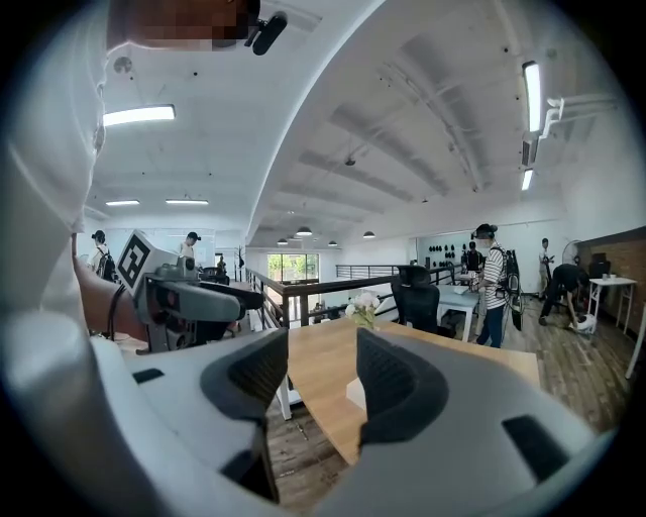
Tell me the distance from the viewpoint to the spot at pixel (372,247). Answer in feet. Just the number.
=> 21.3
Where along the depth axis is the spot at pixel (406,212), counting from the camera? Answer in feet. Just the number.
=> 19.9
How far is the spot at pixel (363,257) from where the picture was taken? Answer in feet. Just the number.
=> 21.4
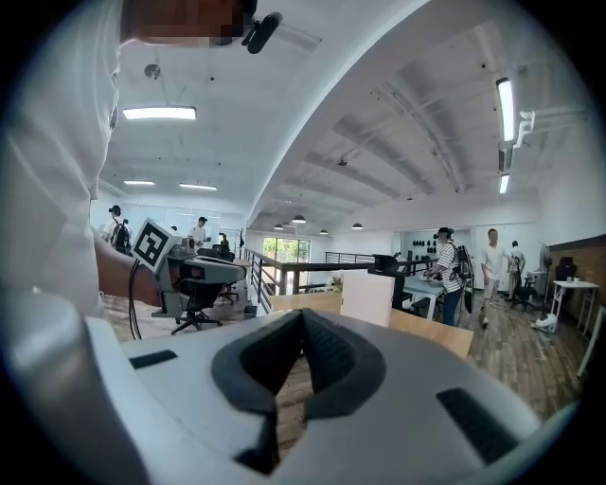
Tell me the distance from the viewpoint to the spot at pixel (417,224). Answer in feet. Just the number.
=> 17.1
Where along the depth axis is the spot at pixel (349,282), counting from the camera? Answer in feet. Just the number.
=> 2.2
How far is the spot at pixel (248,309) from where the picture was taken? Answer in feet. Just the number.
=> 6.0
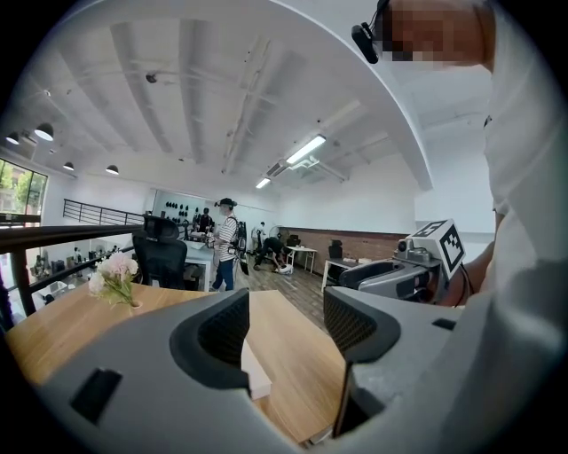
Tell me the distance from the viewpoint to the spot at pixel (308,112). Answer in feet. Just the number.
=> 6.9
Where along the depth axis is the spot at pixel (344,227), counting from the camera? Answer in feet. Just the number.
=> 10.8
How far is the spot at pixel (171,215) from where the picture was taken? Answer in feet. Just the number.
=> 16.4
